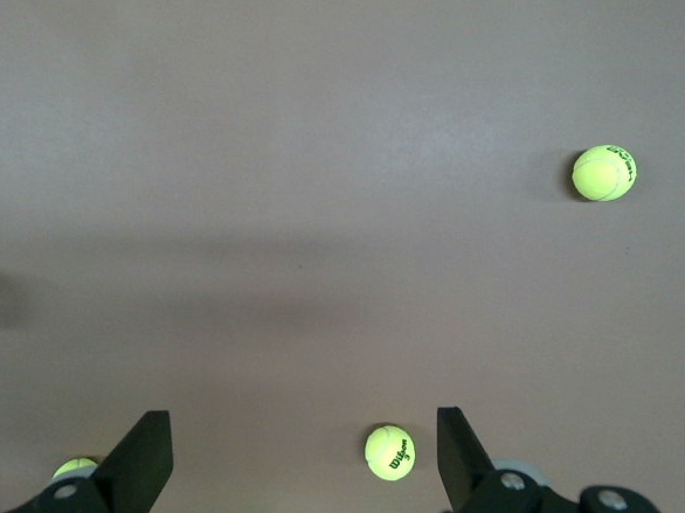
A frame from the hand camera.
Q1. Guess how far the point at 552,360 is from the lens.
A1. The point at 552,360 sits about 62.3 cm away.

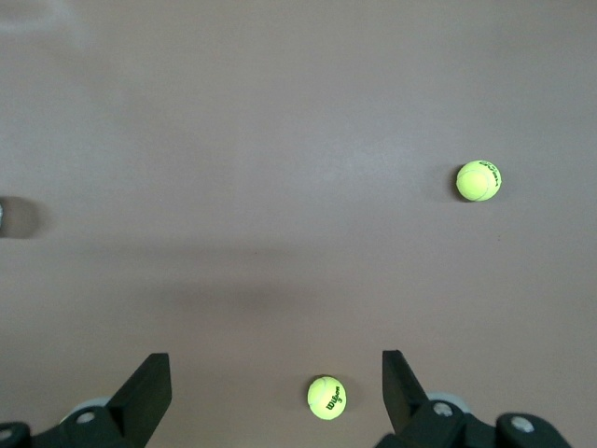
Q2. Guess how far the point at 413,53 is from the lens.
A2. The point at 413,53 sits about 60.8 cm away.

